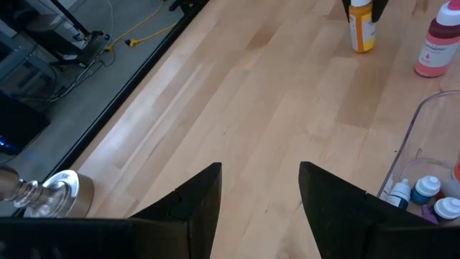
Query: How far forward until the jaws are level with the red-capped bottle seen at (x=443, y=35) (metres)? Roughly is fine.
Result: 0.20 m.
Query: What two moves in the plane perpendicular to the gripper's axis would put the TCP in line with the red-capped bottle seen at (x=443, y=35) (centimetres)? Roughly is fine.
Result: Right: 24 cm, then up: 7 cm.
